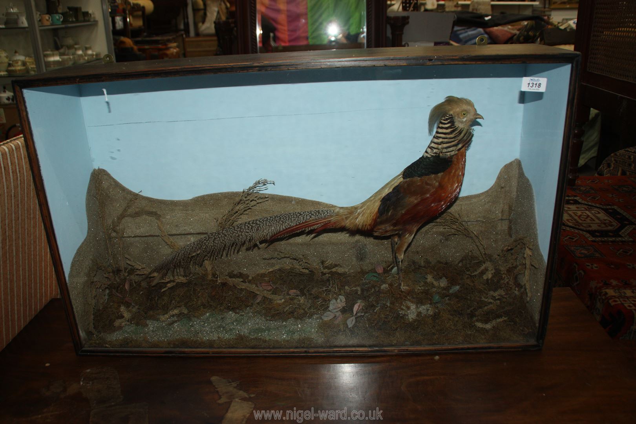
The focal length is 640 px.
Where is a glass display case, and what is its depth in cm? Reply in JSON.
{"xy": [324, 208], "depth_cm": 137.7}
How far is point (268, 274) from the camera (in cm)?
142.1
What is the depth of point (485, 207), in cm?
137.5
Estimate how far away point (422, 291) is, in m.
1.354
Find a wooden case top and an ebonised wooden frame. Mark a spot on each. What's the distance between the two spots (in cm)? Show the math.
Wooden case top: at (300, 63), depth ≈ 107.6 cm
Ebonised wooden frame: at (299, 63), depth ≈ 107.5 cm
Difference across the image ≈ 0.1 cm
Depth difference = 107.6 − 107.5 = 0.1 cm
Total distance = √(difference across the image² + depth difference²) = √(0.1² + 0.1²) = 0.1 cm
